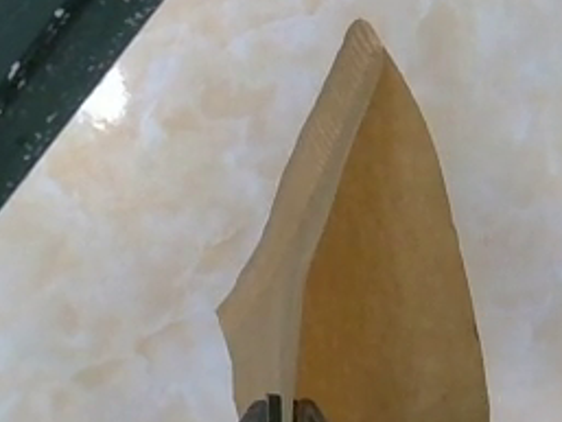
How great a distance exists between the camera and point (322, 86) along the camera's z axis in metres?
0.302

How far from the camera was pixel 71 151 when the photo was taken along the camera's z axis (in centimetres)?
28.1

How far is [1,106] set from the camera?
0.898 feet

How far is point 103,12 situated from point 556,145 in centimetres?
17.3

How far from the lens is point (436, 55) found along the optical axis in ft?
1.026

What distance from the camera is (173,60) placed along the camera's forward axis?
288 mm

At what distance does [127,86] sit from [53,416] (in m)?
0.113

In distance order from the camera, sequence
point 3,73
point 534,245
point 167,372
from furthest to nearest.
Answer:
point 534,245
point 167,372
point 3,73

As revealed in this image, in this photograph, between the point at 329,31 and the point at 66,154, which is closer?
the point at 66,154

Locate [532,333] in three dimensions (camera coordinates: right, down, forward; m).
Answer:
(0.100, 0.049, 0.335)

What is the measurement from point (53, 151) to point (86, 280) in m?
0.043

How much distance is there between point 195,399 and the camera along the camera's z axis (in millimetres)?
299

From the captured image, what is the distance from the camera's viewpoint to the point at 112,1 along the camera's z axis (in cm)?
28.1

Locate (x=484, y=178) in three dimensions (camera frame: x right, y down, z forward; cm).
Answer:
(7.6, -1.2, 32.3)

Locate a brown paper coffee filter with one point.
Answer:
[372, 289]

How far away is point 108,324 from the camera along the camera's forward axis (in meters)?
0.289

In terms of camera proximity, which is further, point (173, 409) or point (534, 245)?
point (534, 245)

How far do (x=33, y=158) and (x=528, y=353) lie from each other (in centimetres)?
20.0
